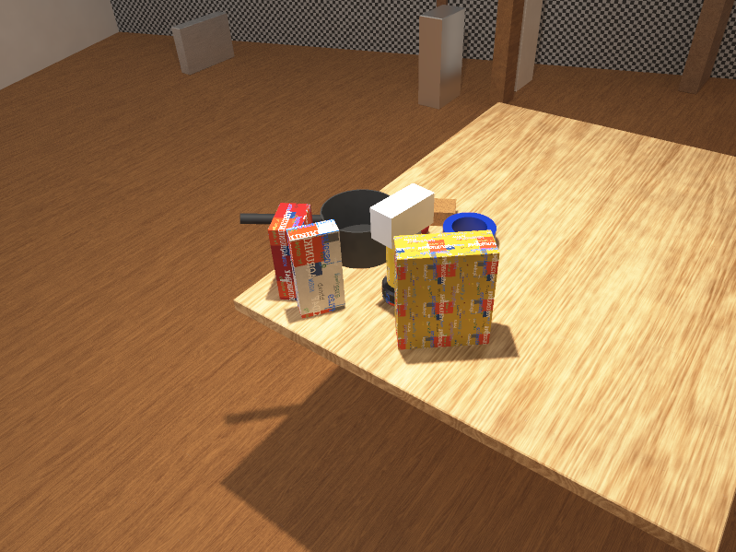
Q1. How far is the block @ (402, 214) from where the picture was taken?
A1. 103.8 cm

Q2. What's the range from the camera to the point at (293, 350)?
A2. 200.3 cm

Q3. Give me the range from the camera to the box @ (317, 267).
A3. 109.9 cm

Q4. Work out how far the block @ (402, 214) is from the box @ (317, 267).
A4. 18.7 cm

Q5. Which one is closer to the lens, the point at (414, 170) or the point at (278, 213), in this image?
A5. the point at (278, 213)

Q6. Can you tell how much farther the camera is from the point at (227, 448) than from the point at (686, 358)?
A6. 66.8 cm

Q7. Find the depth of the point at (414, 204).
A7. 105.4 cm

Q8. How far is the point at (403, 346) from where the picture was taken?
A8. 108.1 cm

